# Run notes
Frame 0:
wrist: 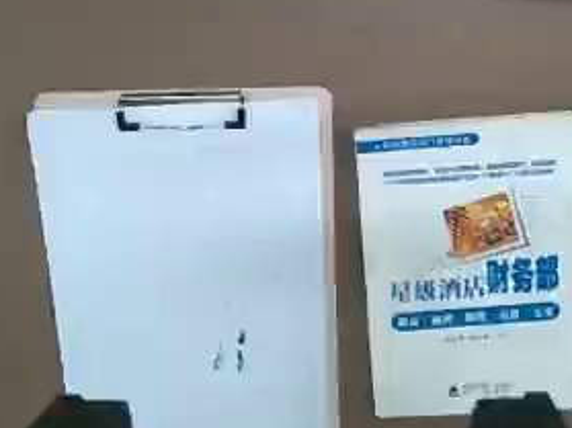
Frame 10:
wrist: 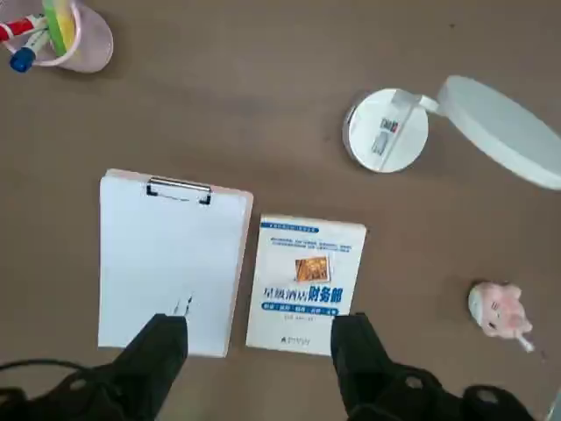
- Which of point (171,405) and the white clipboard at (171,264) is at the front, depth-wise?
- The white clipboard at (171,264)
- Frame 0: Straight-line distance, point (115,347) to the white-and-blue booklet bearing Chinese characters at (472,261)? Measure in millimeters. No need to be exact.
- 292 mm
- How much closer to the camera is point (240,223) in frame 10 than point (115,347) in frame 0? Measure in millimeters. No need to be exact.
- 124 mm
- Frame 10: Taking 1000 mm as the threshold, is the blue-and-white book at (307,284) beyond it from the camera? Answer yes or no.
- No
